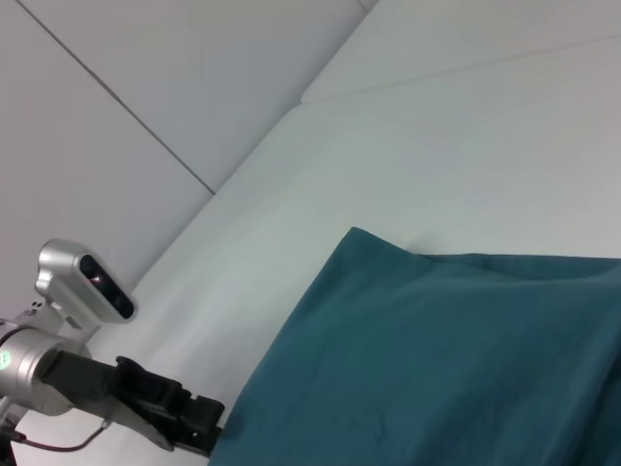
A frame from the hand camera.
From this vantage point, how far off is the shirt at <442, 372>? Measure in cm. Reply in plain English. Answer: Around 35.8 cm.
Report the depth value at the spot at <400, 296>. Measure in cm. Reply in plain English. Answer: Close to 42.4 cm.
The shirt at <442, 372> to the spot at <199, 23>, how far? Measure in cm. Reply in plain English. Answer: Somewhere around 72.1 cm.
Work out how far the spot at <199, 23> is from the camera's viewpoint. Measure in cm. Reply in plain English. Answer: 92.7 cm.
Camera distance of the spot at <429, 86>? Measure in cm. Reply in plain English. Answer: About 68.3 cm from the camera.
